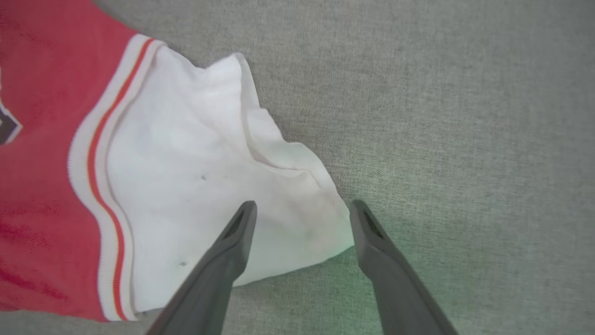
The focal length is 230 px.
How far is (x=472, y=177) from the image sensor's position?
120 millimetres

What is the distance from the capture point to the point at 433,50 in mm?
131

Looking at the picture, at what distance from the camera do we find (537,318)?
111 millimetres

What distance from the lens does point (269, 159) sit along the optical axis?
0.112 metres

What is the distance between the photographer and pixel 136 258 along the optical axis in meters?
0.118

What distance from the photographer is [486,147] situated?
12.1cm

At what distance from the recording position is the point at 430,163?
0.121m

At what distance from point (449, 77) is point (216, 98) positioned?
0.415ft

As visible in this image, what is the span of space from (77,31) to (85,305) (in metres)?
0.155

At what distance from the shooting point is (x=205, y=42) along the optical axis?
13.6 centimetres

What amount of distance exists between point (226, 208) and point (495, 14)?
0.638 ft

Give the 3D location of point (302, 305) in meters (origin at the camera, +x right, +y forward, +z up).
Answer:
(0.003, 0.118, -0.071)

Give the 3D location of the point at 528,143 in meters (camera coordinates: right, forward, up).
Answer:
(0.125, 0.121, 0.013)

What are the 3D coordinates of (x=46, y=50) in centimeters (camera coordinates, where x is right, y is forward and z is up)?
(-15.2, 13.2, 7.0)

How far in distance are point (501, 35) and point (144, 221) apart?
8.99 inches

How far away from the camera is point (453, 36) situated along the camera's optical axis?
13.3cm

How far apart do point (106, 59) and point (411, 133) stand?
17.4 centimetres
